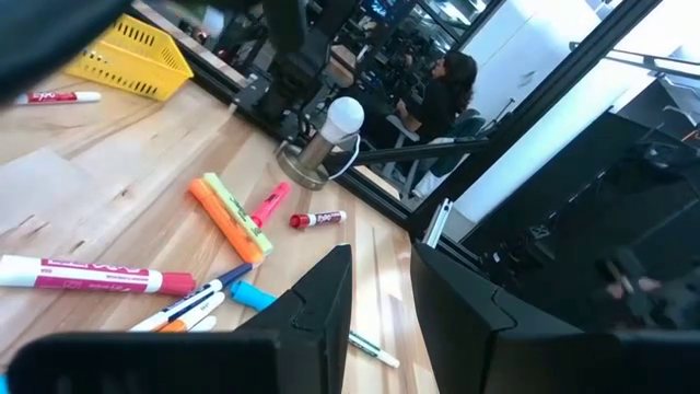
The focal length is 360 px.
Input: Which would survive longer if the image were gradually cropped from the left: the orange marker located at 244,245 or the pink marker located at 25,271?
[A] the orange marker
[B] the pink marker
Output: [A]
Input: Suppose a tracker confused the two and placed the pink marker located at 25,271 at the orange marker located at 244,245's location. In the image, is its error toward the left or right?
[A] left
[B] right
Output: [B]
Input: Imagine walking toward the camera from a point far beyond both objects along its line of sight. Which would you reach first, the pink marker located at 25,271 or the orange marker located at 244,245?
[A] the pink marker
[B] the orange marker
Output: [B]
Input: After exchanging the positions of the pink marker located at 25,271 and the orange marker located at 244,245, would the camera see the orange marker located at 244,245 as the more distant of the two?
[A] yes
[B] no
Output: [B]
